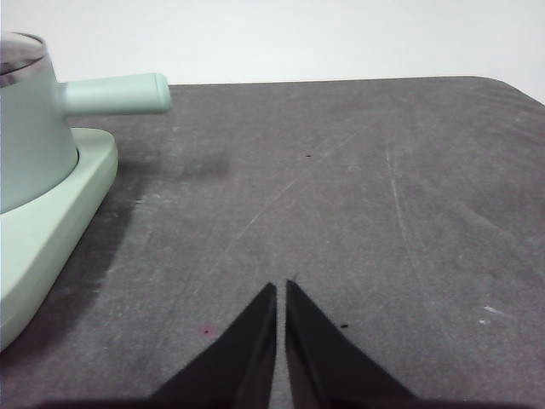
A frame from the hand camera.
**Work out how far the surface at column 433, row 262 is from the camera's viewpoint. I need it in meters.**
~0.299 meters

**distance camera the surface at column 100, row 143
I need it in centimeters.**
~35.1 centimeters

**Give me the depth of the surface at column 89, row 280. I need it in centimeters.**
~28.4 centimeters

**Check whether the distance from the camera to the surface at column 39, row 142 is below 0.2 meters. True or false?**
False

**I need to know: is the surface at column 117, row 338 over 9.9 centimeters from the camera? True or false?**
True

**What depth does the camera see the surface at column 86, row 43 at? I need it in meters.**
~0.639 meters

